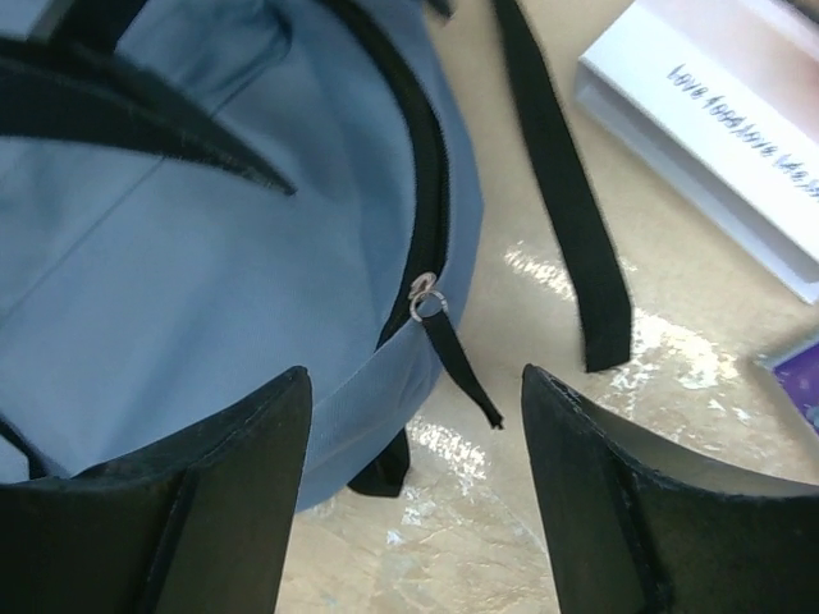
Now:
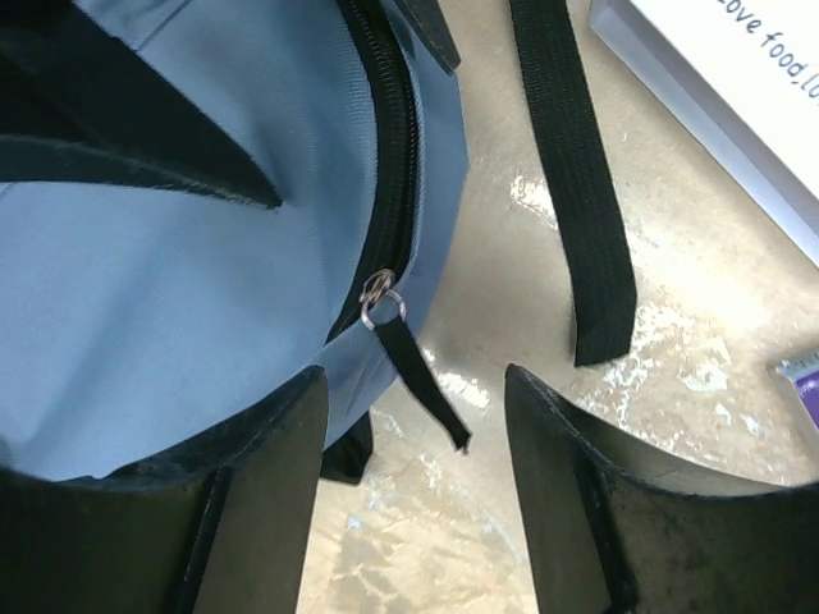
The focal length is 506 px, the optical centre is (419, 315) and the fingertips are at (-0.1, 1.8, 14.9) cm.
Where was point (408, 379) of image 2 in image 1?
[450, 370]
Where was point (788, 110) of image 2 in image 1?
[733, 151]
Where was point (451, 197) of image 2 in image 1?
[474, 222]
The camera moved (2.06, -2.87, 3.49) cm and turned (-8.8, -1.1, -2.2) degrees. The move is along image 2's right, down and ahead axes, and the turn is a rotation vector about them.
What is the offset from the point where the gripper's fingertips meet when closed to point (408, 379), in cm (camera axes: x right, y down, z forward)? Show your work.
In image 1: (450, 370)
Lens distortion: small
Without the rotation = (450, 370) rotated by (8.8, 1.1, 2.2) degrees = (459, 293)
Parallax in y = 293 - 379 = -86 px
Pixels from centre = 293 - 315 = -22 px
Depth = (focal length * move down - pixels from centre * move ahead) / parallax = (506 * (-2.87) - (-22) * 3.49) / (-86) = (-1452.22 - (-76.78)) / (-86) = -1375.44 / (-86) = 16.0 cm
Right of the camera = (x - centre x) * depth / focal length = (408 - 419) * 16.0 / 506 = -0.3 cm
Down from the camera = (y - centre y) * depth / focal length = (379 - 315) * 16.0 / 506 = 2.0 cm
From the fingertips = (right, down, depth) - fingertips = (-0.3, 2.0, 16.0) - (-0.1, 1.8, 14.9) = (-0.2, 0.2, 1.1) cm
If I closed now, would that point be between the fingertips? yes
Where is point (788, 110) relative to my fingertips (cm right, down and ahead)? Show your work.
In image 1: (733, 151)
Lens distortion: small
Without the rotation = (733, 151) rotated by (8.8, 1.1, 2.2) degrees = (775, 71)
Parallax in y = 71 - 110 = -39 px
Pixels from centre = 71 - 315 = -244 px
Depth = (focal length * move down - pixels from centre * move ahead) / parallax = (506 * (-2.87) - (-244) * 3.49) / (-39) = (-1452.22 - (-851.56)) / (-39) = -600.66 / (-39) = 15.4 cm
Right of the camera ~ 11.5 cm
Down from the camera ~ -6.3 cm
From the fingertips = (right, down, depth) - fingertips = (11.5, -6.3, 15.4) - (-0.1, 1.8, 14.9) = (11.6, -8.1, 0.5) cm
If I closed now, would that point be between the fingertips? no
